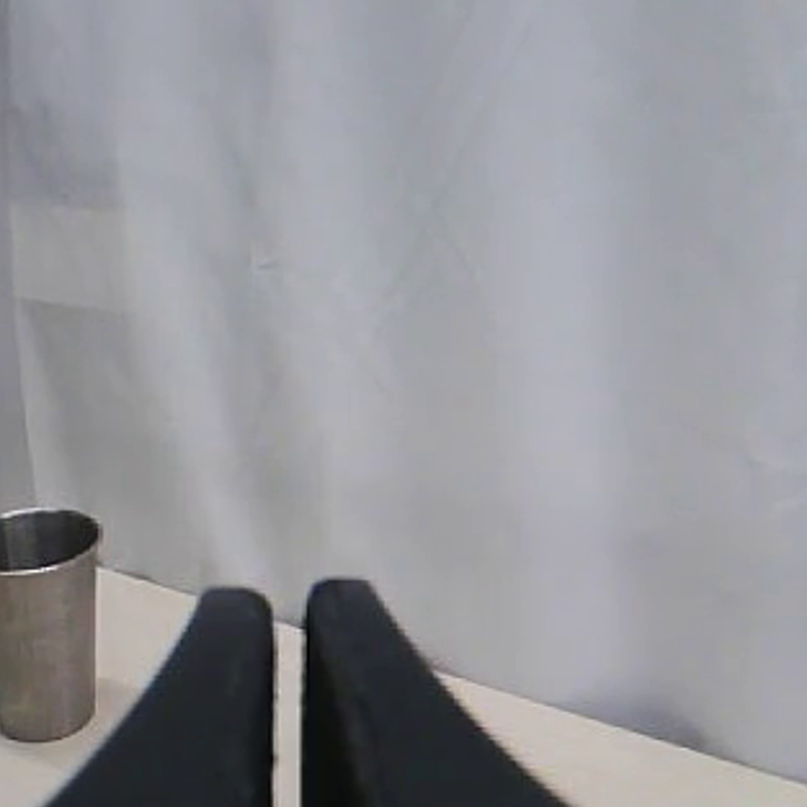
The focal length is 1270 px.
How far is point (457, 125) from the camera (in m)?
0.74
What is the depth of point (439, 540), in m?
0.83
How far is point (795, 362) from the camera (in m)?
0.66
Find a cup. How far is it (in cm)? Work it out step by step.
Position in the image: (32, 625)
Edge pixels: (25, 511), (25, 741)
Span in the image = 741 - 511 = 230 px
Real span ~ 14.8 cm
Depth = focal length * real span / span in the image = 1270 * 14.8 / 230 = 81.7 cm
